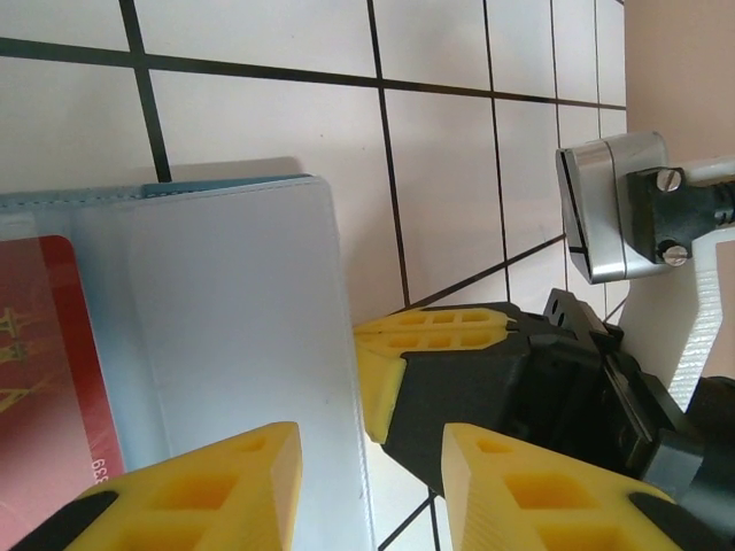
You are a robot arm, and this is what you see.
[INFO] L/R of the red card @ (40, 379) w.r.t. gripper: left
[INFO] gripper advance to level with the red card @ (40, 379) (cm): 0.9
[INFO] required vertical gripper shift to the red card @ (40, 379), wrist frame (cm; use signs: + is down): -0.9
